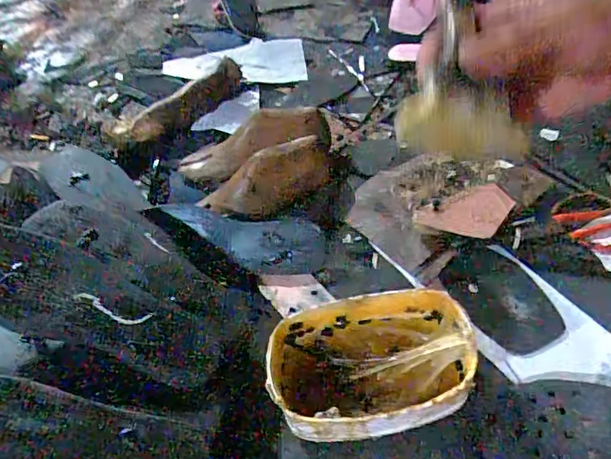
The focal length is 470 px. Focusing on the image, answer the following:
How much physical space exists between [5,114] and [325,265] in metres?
0.693

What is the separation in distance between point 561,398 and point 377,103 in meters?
0.542

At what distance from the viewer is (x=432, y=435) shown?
481 mm

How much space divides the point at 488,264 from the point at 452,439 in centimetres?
21.5

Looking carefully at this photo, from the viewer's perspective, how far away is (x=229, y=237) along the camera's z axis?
60.9 cm

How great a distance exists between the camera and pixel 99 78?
3.012ft

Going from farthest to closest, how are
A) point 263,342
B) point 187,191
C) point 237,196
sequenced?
point 187,191 → point 237,196 → point 263,342

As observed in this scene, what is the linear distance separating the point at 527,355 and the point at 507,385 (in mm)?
52

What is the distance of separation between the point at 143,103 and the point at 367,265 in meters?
0.549

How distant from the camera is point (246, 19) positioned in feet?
3.766

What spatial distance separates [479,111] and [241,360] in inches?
18.50

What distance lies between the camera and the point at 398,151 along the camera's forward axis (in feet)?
2.409

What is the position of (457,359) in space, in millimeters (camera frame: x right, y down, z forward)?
(151, 129, 463)

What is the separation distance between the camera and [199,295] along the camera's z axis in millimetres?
573

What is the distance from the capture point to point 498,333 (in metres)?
0.541

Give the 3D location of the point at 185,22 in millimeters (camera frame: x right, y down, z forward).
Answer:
(-249, -429, 979)

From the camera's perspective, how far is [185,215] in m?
0.613

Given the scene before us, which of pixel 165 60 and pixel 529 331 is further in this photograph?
pixel 165 60

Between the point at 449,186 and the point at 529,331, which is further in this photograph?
the point at 449,186

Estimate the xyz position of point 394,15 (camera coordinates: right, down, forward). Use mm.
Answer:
(178, -426, 944)

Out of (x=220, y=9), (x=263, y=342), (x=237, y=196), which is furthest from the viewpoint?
(x=220, y=9)

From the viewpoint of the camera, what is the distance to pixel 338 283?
1.974ft

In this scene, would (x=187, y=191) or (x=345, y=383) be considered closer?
(x=345, y=383)
